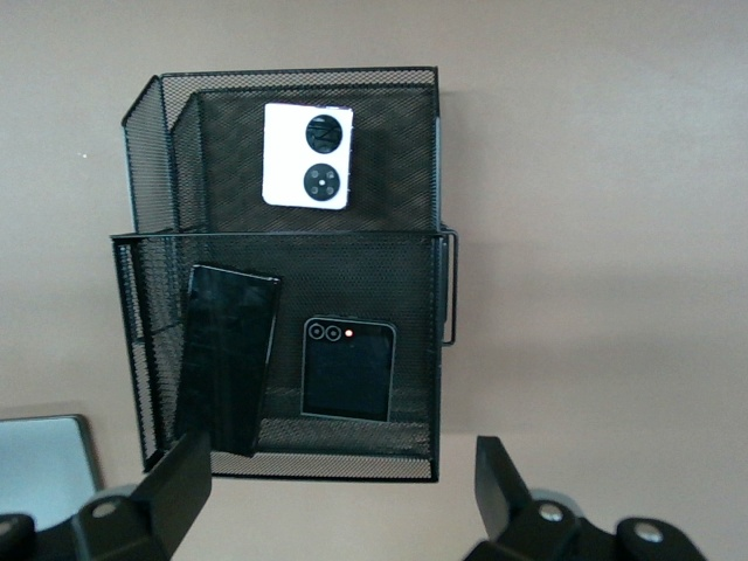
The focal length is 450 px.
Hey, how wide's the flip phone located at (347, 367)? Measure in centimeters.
7.3 cm
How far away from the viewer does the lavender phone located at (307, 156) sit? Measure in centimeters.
38.0 cm
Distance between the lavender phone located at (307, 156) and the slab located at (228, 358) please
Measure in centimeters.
18.1 cm
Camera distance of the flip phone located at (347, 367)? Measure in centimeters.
35.7 cm
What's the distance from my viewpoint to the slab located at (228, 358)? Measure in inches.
14.6 in
